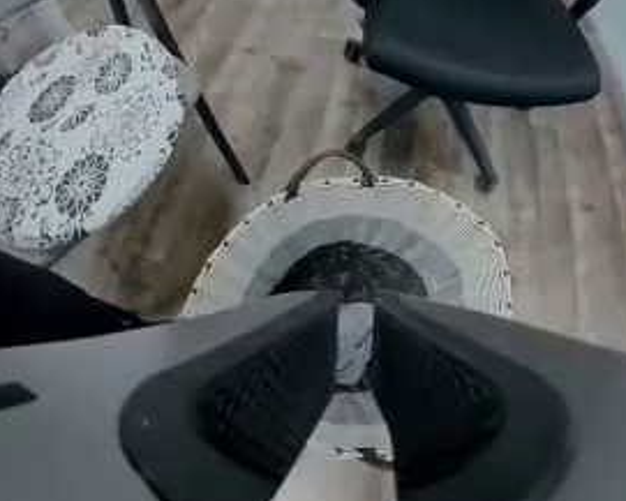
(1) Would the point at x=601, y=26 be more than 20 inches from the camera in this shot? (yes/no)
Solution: Yes
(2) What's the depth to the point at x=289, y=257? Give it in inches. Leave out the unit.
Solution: 27.9
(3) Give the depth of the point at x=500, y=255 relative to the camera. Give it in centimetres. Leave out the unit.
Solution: 48.2
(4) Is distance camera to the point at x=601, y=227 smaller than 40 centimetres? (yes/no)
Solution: No
